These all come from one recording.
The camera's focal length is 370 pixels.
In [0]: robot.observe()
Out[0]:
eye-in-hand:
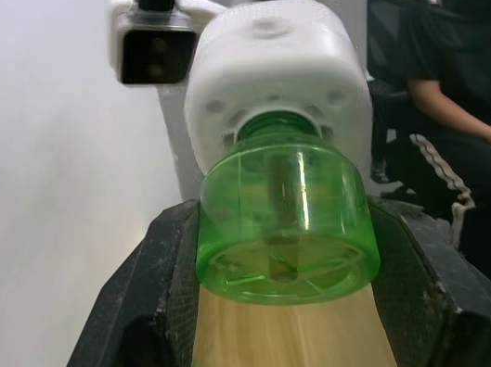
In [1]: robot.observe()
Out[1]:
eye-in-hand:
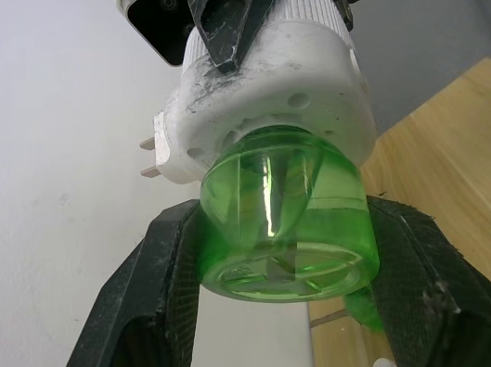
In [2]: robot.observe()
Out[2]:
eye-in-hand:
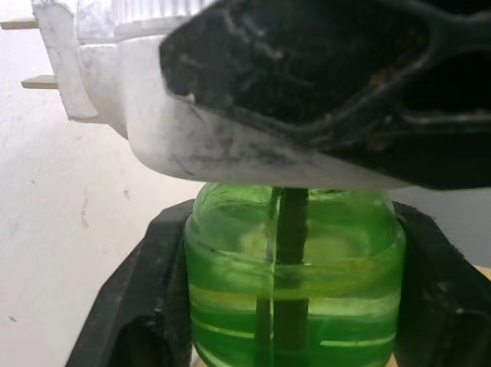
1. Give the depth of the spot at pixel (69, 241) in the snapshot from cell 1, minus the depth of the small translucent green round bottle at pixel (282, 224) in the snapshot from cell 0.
21.0 cm
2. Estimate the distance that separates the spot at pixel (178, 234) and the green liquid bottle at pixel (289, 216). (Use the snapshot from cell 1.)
2.4 cm
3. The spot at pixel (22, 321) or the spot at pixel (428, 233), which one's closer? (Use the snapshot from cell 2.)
the spot at pixel (428, 233)
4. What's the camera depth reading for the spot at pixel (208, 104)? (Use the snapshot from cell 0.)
10.3 cm
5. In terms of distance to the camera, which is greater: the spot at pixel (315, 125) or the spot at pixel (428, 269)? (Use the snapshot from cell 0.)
the spot at pixel (315, 125)
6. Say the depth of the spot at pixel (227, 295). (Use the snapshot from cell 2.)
6.4 cm
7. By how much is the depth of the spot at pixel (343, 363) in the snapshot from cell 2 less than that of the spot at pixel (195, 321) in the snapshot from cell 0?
2.4 cm
